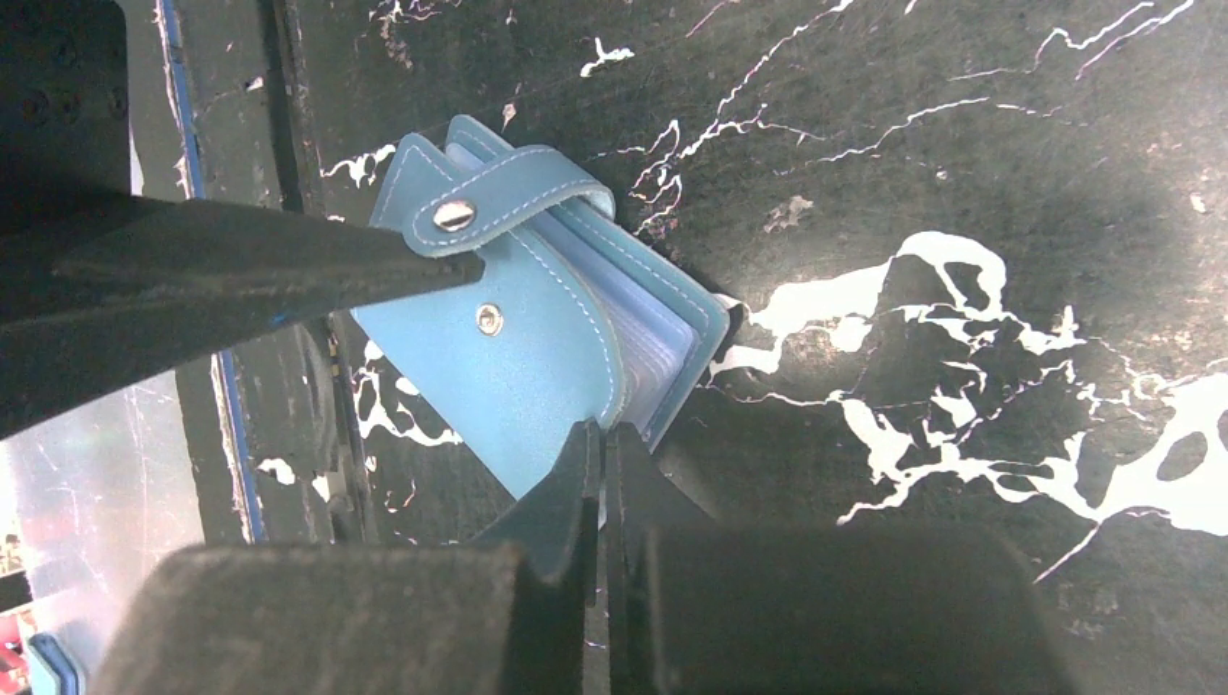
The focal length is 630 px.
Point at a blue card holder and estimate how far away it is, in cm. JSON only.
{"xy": [577, 339], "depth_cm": 14.6}
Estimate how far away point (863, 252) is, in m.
0.13
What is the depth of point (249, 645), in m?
0.03
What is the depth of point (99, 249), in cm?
10.5
